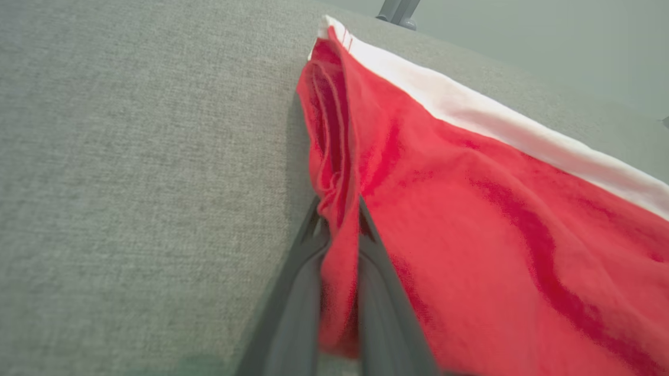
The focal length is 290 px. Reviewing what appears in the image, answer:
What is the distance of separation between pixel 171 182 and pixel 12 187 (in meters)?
0.05

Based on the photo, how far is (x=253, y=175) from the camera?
0.381 feet

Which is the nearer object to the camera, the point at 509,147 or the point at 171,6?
the point at 171,6

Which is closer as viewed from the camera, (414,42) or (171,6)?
(171,6)

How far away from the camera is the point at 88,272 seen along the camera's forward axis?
0.08 m

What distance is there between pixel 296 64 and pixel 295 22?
0.05 metres

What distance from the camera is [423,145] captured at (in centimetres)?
15.0

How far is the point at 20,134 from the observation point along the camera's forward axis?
9.4 centimetres

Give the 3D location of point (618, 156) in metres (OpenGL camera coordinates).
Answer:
(0.252, 0.028, -0.250)

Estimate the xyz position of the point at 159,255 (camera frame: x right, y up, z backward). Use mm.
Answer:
(-56, -22, -91)

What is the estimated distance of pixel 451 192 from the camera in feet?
0.47

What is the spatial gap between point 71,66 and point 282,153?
0.312 feet

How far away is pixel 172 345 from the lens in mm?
81

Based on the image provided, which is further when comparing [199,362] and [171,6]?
[171,6]

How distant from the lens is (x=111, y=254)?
0.09 metres

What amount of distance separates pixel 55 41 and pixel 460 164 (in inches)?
7.84

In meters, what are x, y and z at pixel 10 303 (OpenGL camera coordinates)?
(-0.089, -0.032, -0.072)

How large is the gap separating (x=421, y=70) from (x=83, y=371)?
21.6 cm

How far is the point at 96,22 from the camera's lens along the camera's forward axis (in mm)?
130

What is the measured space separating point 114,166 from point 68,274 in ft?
0.13

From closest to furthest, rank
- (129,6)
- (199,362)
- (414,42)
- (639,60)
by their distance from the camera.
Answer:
1. (199,362)
2. (129,6)
3. (414,42)
4. (639,60)

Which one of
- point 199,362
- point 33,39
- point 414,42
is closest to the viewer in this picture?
point 199,362

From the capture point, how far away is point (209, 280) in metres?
0.09
